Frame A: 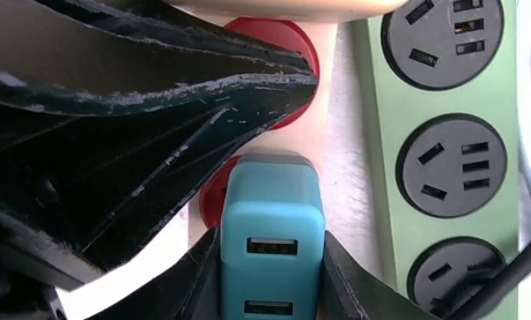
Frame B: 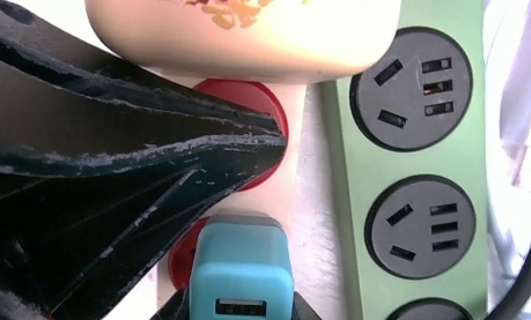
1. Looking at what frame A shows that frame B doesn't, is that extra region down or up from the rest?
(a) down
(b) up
(a) down
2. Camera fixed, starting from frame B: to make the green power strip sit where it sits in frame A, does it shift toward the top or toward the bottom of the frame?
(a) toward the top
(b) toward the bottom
(a) toward the top
